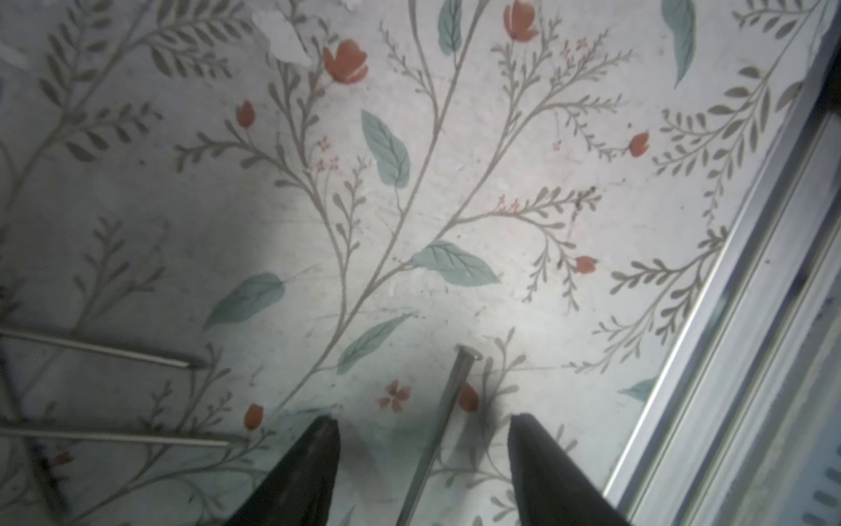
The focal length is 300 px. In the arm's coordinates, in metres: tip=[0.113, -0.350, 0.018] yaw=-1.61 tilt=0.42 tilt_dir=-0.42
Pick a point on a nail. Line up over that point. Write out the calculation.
Nail: at (436, 433)
Where the gripper would land: (416, 415)
Error right in the picture ≈ 0.007 m
Error up in the picture ≈ -0.007 m
Picture right, in the arm's axes = (cos(yaw), sin(yaw)) = (cos(-1.61), sin(-1.61)) = (-0.039, -0.999)
Picture up, in the arm's axes = (-sin(yaw), cos(yaw)) = (0.999, -0.039)
Move = error right × picture right + error up × picture up = 0.007 × (-0.039, -0.999) + (-0.007) × (0.999, -0.039) = (-0.007, -0.007) m
New position = tip + move = (0.113, -0.350) + (-0.007, -0.007) = (0.106, -0.357) m
Distance to move = √((-0.007)² + (-0.007)²) = 0.010 m
Lined up already (within 0.02 m)? 0.010 < 0.02, so yes
